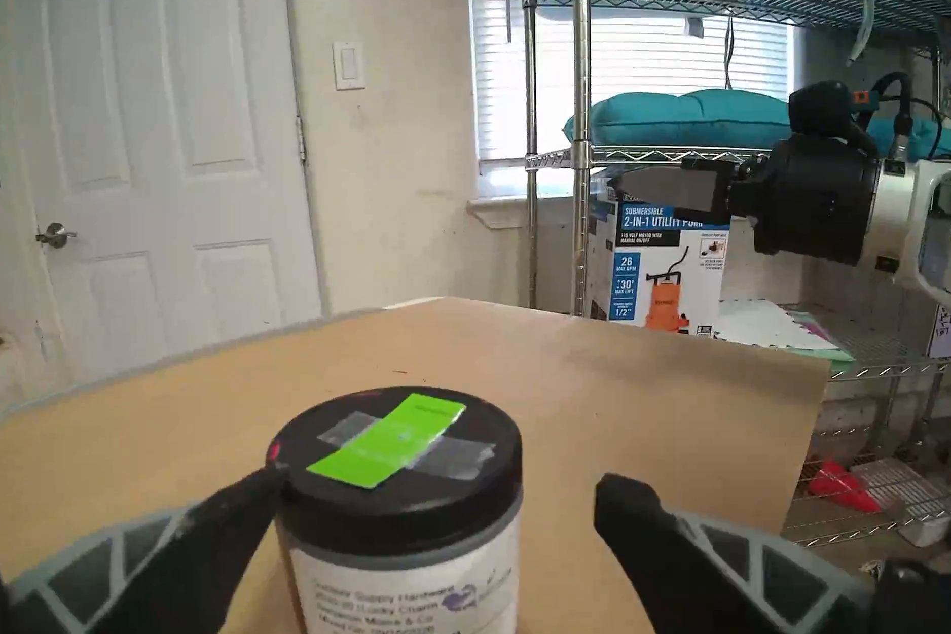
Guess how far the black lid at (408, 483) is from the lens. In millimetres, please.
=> 116 millimetres
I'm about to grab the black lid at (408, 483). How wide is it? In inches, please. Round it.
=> 2 inches
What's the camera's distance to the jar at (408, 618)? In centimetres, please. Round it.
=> 12 centimetres
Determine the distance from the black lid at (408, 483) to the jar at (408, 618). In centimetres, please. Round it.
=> 3 centimetres
